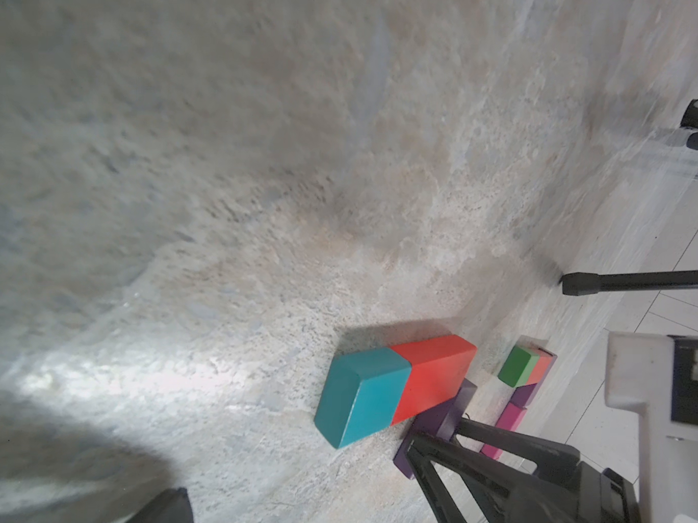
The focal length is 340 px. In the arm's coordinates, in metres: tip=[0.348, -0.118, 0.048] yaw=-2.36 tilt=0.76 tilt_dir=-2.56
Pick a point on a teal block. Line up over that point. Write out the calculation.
Teal block: pixel (366, 376)
Spot straight below the gripper: (280, 421)
Offset right in the picture ≈ 0.025 m
Offset up in the picture ≈ 0.013 m
Picture right, in the arm's axes = (cos(yaw), sin(yaw)) = (cos(-2.36), sin(-2.36)) = (-0.710, -0.704)
Picture up, in the arm's axes = (-sin(yaw), cos(yaw)) = (0.704, -0.710)
Move = offset right × picture right + offset up × picture up = 0.025 × (-0.710, -0.704) + 0.013 × (0.704, -0.710) = (-0.009, -0.027) m
Target = tip + move = (0.348, -0.118) + (-0.009, -0.027) = (0.339, -0.145) m
Distance to move = √((-0.009)² + (-0.027)²) = 0.028 m
Already lined up (within 0.02 m)? 0.028 ≥ 0.02, so no
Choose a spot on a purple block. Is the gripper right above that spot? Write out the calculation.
Purple block: pixel (437, 421)
Spot straight below the gripper: (280, 421)
Offset right in the picture ≈ 0.084 m
Offset up in the picture ≈ -0.061 m
Picture right, in the arm's axes = (cos(yaw), sin(yaw)) = (cos(-2.36), sin(-2.36)) = (-0.710, -0.704)
Picture up, in the arm's axes = (-sin(yaw), cos(yaw)) = (0.704, -0.710)
Move = offset right × picture right + offset up × picture up = 0.084 × (-0.710, -0.704) + (-0.061) × (0.704, -0.710) = (-0.103, -0.016) m
Target = tip + move = (0.348, -0.118) + (-0.103, -0.016) = (0.245, -0.134) m
Distance to move = √((-0.103)² + (-0.016)²) = 0.104 m
Lined up (within 0.02 m)? 0.104 ≥ 0.02, so no
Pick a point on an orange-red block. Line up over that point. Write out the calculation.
Orange-red block: pixel (441, 358)
Spot straight below the gripper: (280, 421)
Offset right in the picture ≈ 0.069 m
Offset up in the picture ≈ -0.005 m (measured in the arm's xy plane; from this camera angle, the point appears above the landing spot)
Picture right, in the arm's axes = (cos(yaw), sin(yaw)) = (cos(-2.36), sin(-2.36)) = (-0.710, -0.704)
Picture up, in the arm's axes = (-sin(yaw), cos(yaw)) = (0.704, -0.710)
Move = offset right × picture right + offset up × picture up = 0.069 × (-0.710, -0.704) + (-0.005) × (0.704, -0.710) = (-0.053, -0.045) m
Target = tip + move = (0.348, -0.118) + (-0.053, -0.045) = (0.295, -0.163) m
Distance to move = √((-0.053)² + (-0.045)²) = 0.070 m
Already lined up (within 0.02 m)? 0.070 ≥ 0.02, so no
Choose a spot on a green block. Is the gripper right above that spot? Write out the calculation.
Green block: pixel (522, 360)
Spot straight below the gripper: (280, 421)
Offset right in the picture ≈ 0.203 m
Offset up in the picture ≈ -0.092 m (measured in the arm's xy plane; from this camera angle, the point appears above the landing spot)
Picture right, in the arm's axes = (cos(yaw), sin(yaw)) = (cos(-2.36), sin(-2.36)) = (-0.710, -0.704)
Picture up, in the arm's axes = (-sin(yaw), cos(yaw)) = (0.704, -0.710)
Move = offset right × picture right + offset up × picture up = 0.203 × (-0.710, -0.704) + (-0.092) × (0.704, -0.710) = (-0.209, -0.078) m
Target = tip + move = (0.348, -0.118) + (-0.209, -0.078) = (0.139, -0.196) m
Distance to move = √((-0.209)² + (-0.078)²) = 0.223 m
Lined up (within 0.02 m)? 0.223 ≥ 0.02, so no
